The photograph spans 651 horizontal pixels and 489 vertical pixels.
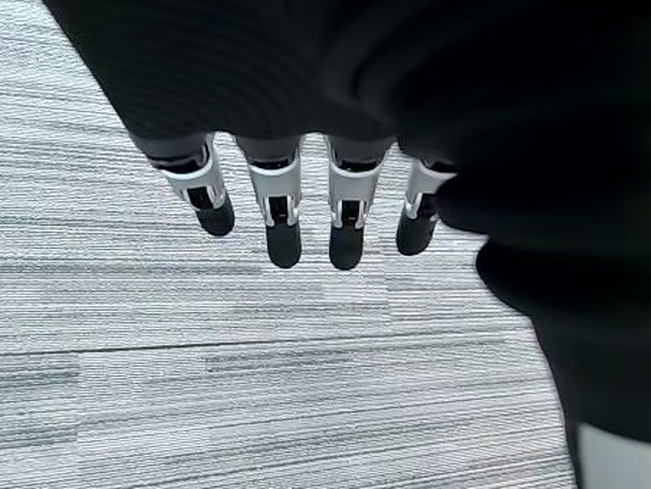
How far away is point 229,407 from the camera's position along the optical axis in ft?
1.697

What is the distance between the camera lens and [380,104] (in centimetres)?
6.7

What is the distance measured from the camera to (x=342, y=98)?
7.3 cm

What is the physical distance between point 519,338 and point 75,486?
62.5cm

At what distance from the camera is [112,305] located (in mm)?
525

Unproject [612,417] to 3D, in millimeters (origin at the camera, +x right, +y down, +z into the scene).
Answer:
(43, 26, 64)

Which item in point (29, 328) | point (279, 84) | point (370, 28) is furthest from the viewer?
point (29, 328)

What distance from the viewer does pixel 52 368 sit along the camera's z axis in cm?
48.6

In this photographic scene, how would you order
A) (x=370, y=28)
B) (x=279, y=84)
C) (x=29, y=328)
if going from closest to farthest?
(x=370, y=28) → (x=279, y=84) → (x=29, y=328)

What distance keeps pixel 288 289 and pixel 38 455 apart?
0.332 meters

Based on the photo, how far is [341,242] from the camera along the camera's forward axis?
188mm

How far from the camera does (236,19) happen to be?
6.7cm

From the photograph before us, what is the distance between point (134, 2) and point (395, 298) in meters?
0.587

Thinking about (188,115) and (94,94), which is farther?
(94,94)

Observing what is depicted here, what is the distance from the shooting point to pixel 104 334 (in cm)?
51.2

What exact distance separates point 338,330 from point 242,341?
12.8 cm

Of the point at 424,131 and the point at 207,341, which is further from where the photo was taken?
the point at 207,341

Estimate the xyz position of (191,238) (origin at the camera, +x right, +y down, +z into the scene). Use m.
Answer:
(-0.169, -0.007, 0.576)

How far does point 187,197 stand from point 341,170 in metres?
0.053

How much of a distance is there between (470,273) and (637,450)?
0.649m

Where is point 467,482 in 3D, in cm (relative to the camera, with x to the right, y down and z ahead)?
(19.4, 32.4, 57.7)

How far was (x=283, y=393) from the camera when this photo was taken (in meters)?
0.539

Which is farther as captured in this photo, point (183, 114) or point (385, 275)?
point (385, 275)
